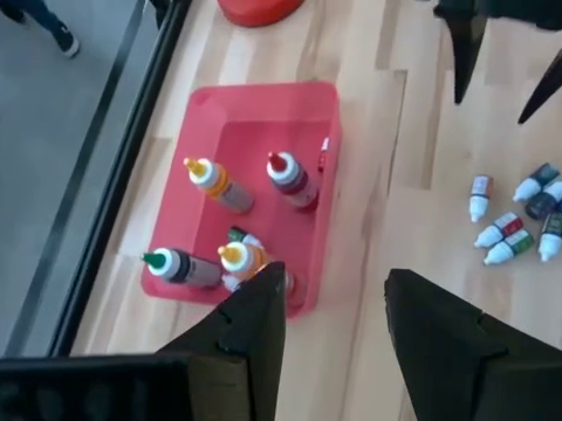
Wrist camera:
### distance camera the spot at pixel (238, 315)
7.2 centimetres

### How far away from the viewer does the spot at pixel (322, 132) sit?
46.8 centimetres

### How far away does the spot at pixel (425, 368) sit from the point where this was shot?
7.9 centimetres

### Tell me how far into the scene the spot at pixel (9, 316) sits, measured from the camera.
167.4 centimetres

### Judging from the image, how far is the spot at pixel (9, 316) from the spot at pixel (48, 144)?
81.8 centimetres

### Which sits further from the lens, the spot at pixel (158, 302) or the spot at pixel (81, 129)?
The spot at pixel (81, 129)

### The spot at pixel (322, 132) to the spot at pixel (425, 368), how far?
41.0 centimetres

